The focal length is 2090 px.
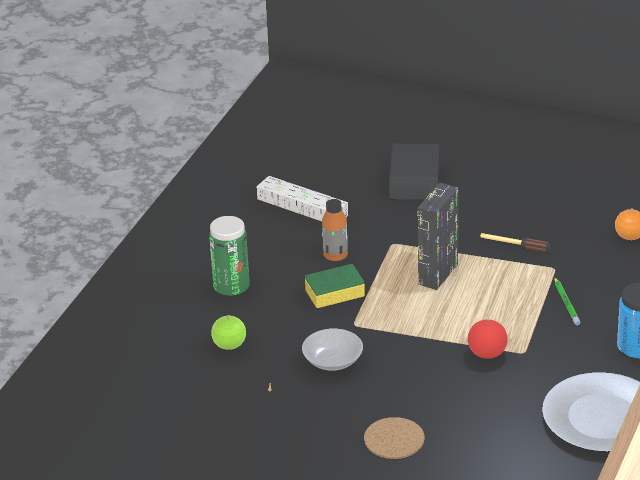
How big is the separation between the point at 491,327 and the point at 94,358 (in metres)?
0.722

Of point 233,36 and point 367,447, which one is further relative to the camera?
point 233,36

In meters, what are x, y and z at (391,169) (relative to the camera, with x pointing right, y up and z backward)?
(0.143, 0.141, -4.167)

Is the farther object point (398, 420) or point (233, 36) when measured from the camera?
point (233, 36)

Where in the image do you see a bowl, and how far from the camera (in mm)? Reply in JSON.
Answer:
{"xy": [332, 349], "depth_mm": 3788}

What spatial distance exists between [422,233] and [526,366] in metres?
0.326

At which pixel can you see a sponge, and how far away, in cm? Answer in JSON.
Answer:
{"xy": [334, 286], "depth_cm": 388.9}

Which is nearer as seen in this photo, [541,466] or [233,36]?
[541,466]

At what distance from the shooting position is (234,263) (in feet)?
12.749

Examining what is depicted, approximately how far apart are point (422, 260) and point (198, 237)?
0.472 meters

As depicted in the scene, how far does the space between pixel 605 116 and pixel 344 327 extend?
0.890 meters

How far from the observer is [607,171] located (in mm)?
4231

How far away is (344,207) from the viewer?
411.1 centimetres

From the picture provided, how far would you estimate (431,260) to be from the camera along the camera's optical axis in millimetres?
3892

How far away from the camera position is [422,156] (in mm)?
4202

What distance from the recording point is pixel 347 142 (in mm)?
4351

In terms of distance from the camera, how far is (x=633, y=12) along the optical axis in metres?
4.232

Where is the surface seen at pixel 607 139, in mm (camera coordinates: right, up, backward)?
(596, 208, -4326)

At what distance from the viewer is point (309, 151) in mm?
4328
